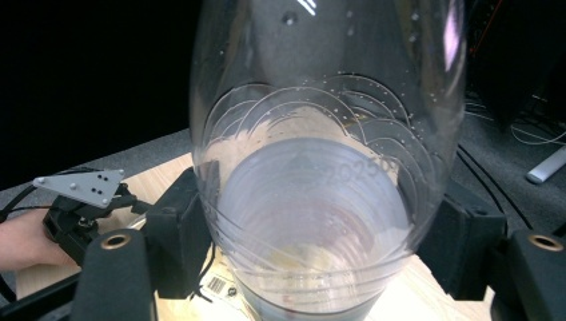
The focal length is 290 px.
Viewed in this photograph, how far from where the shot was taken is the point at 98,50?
0.998 metres

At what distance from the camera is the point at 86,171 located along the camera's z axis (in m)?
0.337

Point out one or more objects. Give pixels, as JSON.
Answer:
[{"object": "bottle", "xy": [321, 154]}]

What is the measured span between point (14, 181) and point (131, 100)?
1.836 feet

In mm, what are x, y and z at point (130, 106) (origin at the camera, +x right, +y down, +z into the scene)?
(-617, -218, 1170)

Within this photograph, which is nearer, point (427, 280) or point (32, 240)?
point (32, 240)

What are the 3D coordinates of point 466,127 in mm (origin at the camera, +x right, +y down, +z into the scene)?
(1070, -188, 1677)

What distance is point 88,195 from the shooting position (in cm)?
32.1

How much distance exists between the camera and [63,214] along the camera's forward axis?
1.089ft

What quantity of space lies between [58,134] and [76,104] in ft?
0.484

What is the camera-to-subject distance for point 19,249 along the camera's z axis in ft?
1.086

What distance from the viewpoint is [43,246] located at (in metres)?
0.341

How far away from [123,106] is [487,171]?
1.691 m

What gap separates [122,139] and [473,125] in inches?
73.59

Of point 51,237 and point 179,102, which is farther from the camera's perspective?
point 179,102

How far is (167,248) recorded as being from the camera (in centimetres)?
6.9

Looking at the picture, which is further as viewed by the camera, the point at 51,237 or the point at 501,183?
the point at 501,183

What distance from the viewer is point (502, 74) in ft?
5.083
